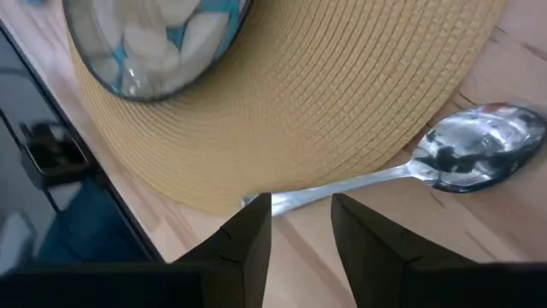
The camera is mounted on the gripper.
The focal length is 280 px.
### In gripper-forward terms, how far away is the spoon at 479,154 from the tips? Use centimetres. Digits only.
2.7

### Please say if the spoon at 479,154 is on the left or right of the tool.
right

